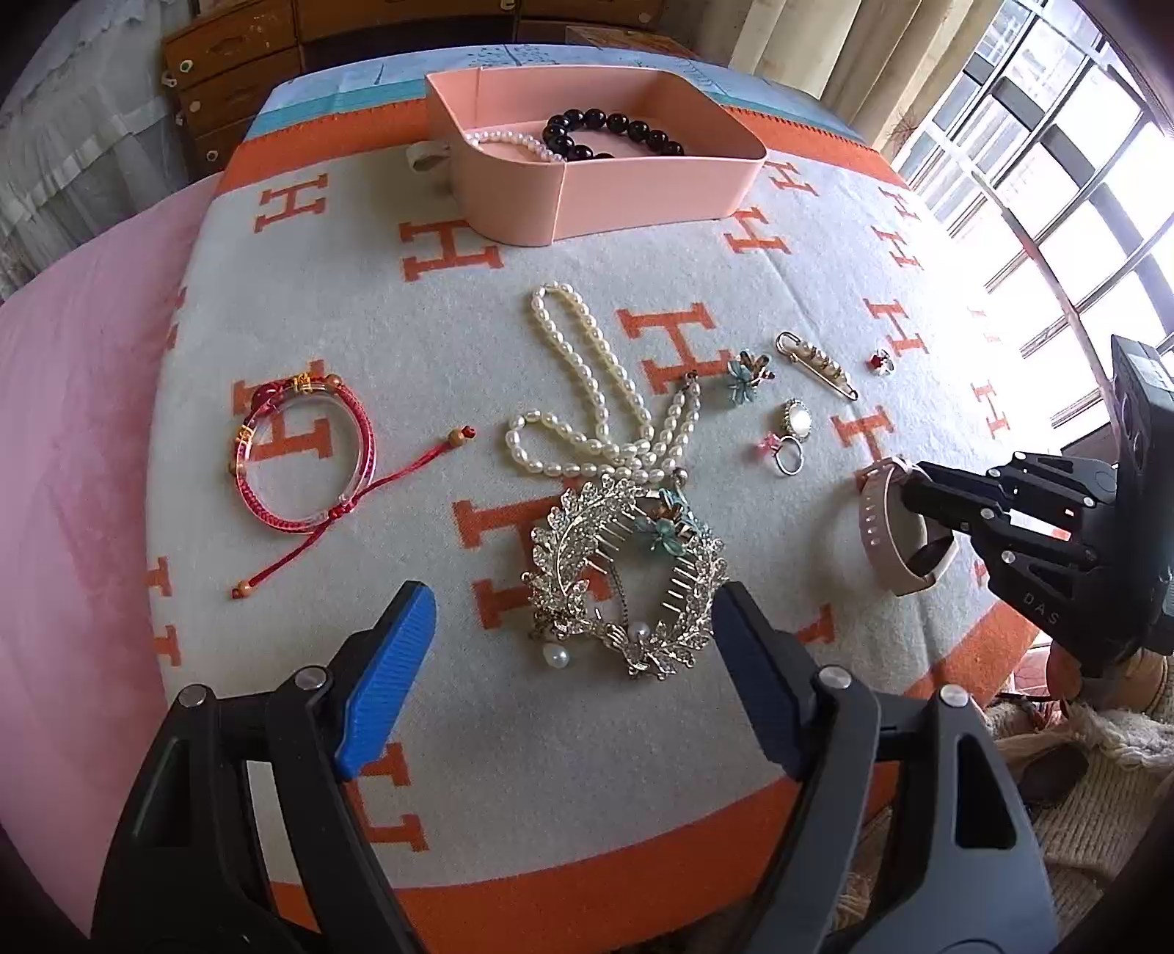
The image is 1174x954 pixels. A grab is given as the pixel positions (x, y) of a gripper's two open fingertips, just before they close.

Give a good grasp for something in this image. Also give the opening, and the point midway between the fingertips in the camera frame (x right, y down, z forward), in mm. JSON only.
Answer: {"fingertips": [[710, 349], [775, 412]], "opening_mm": 40, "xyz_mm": [74, -35, 187]}

